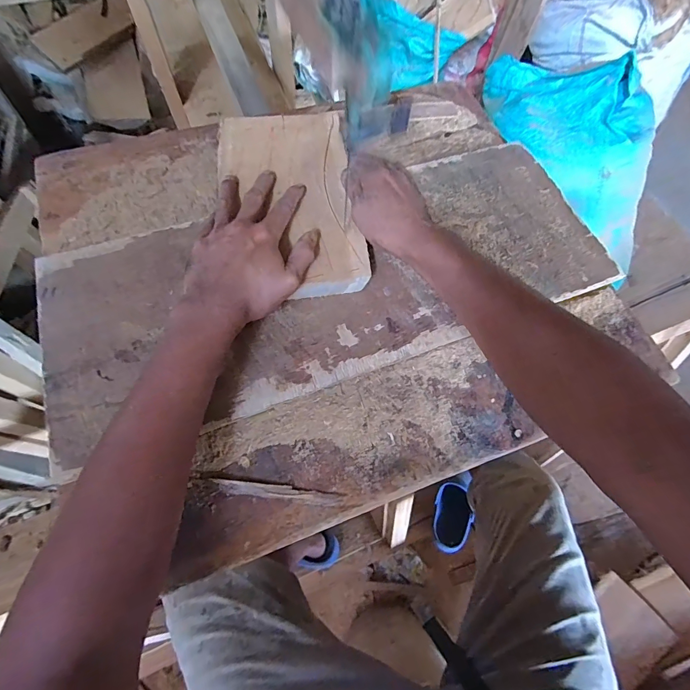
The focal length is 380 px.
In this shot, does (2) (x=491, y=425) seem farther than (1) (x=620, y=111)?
No

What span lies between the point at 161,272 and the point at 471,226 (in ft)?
1.187

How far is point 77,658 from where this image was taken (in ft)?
0.671

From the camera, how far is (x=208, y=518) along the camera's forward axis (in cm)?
32.3

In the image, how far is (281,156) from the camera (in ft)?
1.496

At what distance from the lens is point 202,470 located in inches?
13.24

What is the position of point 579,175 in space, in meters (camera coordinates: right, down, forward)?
(0.648, -0.467, 1.044)

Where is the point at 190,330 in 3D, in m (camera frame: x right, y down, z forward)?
(-0.126, -0.012, 0.312)

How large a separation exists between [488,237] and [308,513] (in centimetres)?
36.6

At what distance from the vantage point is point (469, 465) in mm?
356

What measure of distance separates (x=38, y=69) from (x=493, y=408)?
166.2cm

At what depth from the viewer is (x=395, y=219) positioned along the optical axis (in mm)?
384

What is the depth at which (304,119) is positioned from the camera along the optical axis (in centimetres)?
48.2

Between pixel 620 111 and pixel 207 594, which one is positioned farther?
pixel 620 111

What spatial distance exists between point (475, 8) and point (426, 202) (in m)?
1.115

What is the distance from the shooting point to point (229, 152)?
0.454 metres

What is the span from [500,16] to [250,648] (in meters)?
1.755

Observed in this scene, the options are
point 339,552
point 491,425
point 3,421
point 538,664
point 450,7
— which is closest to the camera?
point 491,425

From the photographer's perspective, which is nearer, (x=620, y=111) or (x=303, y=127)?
(x=303, y=127)

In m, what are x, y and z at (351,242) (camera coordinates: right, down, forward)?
(0.008, -0.111, 0.409)

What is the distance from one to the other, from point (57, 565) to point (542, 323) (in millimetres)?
358

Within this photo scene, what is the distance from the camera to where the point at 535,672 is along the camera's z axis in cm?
45.6

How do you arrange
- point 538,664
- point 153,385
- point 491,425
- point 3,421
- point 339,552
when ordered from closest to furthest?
point 153,385 → point 491,425 → point 538,664 → point 3,421 → point 339,552
